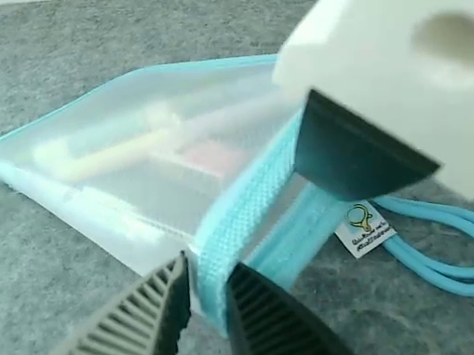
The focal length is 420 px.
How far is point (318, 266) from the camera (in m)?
0.20
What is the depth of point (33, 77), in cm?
36.0
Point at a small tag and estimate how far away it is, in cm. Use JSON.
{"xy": [365, 231], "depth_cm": 21.1}
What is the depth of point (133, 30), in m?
0.40
